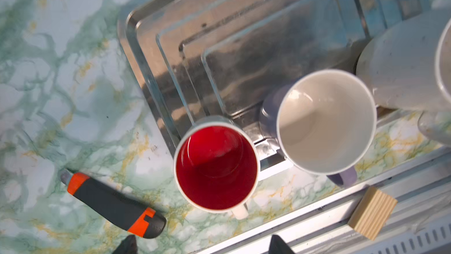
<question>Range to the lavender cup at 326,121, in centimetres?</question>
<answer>Around 22.8 cm.</answer>
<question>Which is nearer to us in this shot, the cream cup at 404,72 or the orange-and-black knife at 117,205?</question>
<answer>The cream cup.</answer>
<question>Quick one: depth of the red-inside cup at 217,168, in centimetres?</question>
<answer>Around 26.8 cm.</answer>
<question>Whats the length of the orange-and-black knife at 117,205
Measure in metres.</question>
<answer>Around 0.166 m.</answer>
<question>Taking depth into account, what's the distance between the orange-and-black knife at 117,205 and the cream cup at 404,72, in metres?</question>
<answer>Around 0.349 m.</answer>
